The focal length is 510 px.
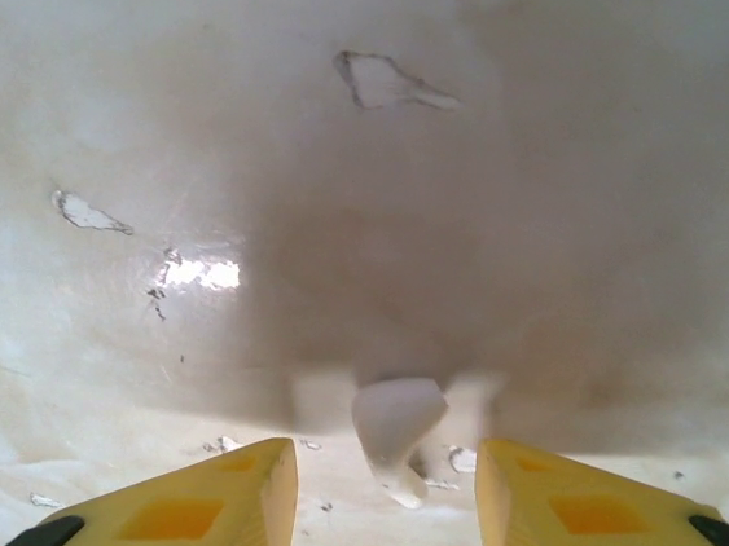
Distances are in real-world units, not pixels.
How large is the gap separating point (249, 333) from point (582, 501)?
5.9cm

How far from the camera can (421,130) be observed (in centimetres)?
7.0

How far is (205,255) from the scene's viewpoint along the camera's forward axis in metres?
0.084

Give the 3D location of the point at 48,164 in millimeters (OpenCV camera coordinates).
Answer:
(-49, -17, 80)

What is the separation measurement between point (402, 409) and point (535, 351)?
25mm

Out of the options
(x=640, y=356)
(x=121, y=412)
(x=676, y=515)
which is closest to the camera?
(x=676, y=515)

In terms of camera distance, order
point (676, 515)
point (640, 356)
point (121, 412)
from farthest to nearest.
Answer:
point (121, 412)
point (640, 356)
point (676, 515)

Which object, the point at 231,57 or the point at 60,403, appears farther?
the point at 60,403

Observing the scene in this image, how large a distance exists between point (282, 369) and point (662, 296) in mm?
65

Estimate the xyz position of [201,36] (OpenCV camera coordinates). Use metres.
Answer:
(-0.022, -0.031, 0.068)

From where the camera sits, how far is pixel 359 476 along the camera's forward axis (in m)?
0.105

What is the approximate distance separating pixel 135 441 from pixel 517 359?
0.080 metres

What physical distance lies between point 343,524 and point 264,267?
6.5 centimetres

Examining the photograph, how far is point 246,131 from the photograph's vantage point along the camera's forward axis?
0.240 ft

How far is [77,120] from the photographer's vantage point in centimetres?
7.6

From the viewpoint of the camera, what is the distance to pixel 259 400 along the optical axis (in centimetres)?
9.8

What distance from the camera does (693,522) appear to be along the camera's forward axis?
0.199 ft

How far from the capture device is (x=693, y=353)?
0.081m

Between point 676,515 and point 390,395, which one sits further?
point 390,395

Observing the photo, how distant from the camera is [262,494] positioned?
72 millimetres

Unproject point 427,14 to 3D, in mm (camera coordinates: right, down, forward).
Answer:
(8, -32, 63)

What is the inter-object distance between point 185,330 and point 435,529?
68 mm

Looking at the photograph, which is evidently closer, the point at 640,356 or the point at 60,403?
the point at 640,356
